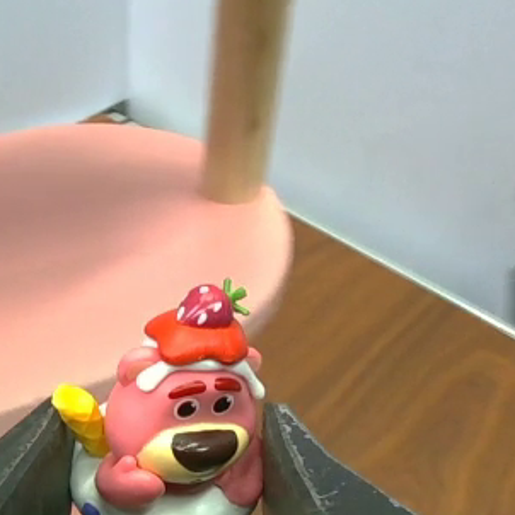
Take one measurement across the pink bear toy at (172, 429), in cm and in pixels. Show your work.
True size ~ 3.7 cm
Edge pixels: (77, 448), (260, 413)
Size in the image = sqrt((260 - 77)**2 + (448 - 413)**2) = 186 px
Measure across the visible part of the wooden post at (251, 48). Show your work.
True size ~ 2.7 cm
Edge pixels: (215, 46), (281, 51)
Size in the image = sqrt((281 - 215)**2 + (51 - 46)**2) = 66 px
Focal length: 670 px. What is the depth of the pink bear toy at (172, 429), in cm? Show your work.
Distance = focal length * true size / size in the image = 670 * 3.7 / 186 = 13.3 cm
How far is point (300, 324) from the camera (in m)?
0.54
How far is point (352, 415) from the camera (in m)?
0.47
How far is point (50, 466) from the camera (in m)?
0.12
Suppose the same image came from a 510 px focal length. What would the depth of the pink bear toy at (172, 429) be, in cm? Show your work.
Distance = focal length * true size / size in the image = 510 * 3.7 / 186 = 10.1 cm
